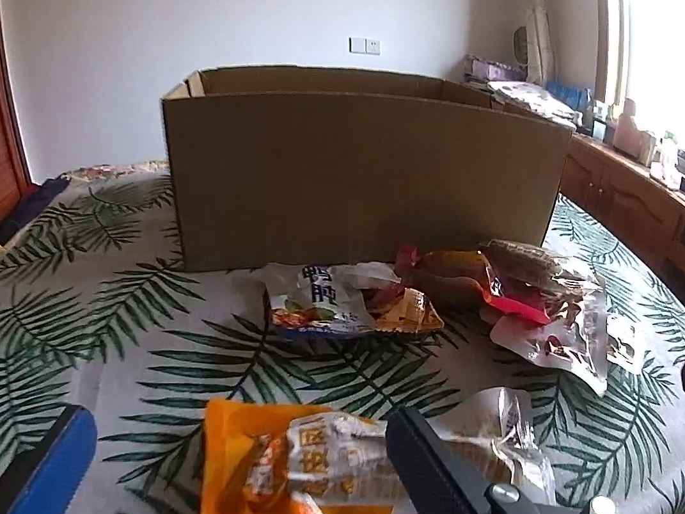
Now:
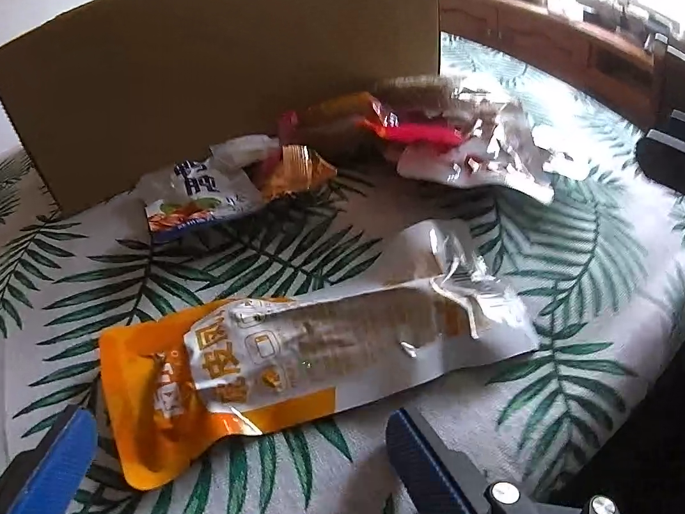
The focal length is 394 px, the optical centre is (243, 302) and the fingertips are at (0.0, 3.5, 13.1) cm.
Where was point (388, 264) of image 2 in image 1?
[461, 416]
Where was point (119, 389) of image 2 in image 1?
[217, 455]
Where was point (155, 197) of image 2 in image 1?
[279, 290]
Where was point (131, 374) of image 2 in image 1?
[231, 446]
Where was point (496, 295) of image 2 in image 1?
[535, 463]
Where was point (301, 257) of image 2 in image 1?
[391, 387]
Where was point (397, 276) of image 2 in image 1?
[466, 429]
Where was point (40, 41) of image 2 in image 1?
[219, 106]
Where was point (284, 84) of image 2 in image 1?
[407, 212]
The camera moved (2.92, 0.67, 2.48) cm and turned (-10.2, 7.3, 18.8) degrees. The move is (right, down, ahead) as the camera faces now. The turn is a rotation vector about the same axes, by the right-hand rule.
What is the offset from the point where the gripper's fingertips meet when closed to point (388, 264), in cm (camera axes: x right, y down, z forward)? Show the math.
Match in image 1: (461, 416)
Lens distortion: too large to triangulate
Depth by eye: about 14.4 cm
Right of the camera: about 5.6 cm
Down from the camera: about -1.5 cm
Offset = (right, down, depth) - fingertips = (5.6, -1.5, 14.4) - (0.0, 3.5, 13.1) = (5.6, -5.0, 1.3) cm
Is that point where the fingertips would close? no
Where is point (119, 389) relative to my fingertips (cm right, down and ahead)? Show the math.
Match in image 1: (217, 455)
Lens distortion: too large to triangulate
Depth by eye: about 12.7 cm
Right of the camera: about -4.2 cm
Down from the camera: about 3.0 cm
Offset = (right, down, depth) - fingertips = (-4.2, 3.0, 12.7) - (0.0, 3.5, 13.1) = (-4.2, -0.5, -0.4) cm
Is that point where the fingertips would close? maybe
